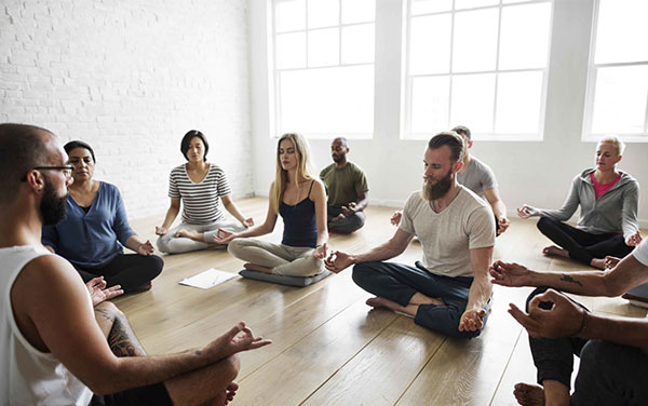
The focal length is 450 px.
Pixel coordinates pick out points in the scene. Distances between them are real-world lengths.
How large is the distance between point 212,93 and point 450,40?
11.7 feet

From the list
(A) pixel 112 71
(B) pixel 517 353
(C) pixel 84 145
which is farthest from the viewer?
(A) pixel 112 71

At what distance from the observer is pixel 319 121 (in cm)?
739

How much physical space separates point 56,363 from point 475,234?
189cm

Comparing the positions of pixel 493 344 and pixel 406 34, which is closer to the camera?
pixel 493 344

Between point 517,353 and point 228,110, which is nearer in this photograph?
point 517,353

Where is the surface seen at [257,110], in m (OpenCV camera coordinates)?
(-1.13, -1.57, 7.73)

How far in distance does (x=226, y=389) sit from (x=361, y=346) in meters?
1.04

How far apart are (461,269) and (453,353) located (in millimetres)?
493

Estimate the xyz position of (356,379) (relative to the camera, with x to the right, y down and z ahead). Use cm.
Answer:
(15, 79, 203)

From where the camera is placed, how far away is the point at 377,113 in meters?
6.63

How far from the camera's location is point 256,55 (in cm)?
758

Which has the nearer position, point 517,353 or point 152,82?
point 517,353

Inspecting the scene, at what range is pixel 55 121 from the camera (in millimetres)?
4891

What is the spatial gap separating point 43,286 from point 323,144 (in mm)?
6289

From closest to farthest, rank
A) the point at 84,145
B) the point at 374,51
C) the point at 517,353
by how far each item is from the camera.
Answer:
the point at 517,353 → the point at 84,145 → the point at 374,51

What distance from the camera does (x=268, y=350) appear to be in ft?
7.57

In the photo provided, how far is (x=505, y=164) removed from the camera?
19.4ft

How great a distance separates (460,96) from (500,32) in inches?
35.8

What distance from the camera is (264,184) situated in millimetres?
7852

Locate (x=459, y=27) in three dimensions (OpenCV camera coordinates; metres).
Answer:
(1.80, -2.33, 6.03)

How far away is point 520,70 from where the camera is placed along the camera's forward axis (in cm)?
578

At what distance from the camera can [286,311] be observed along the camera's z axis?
9.23 feet
